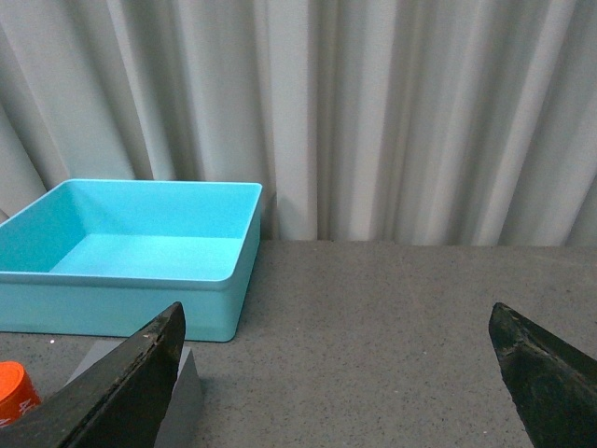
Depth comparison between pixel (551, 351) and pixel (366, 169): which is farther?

That would be pixel (366, 169).

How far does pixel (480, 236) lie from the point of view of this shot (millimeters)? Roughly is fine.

Approximately 624 millimeters.

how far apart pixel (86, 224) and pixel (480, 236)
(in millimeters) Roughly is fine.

Best guess: 667 millimeters.

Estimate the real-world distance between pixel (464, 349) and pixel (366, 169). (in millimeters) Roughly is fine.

Roughly 289 millimeters.

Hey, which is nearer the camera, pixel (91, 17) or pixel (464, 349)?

Should be pixel (464, 349).

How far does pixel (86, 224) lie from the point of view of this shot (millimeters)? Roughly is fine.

625 millimeters, roughly.

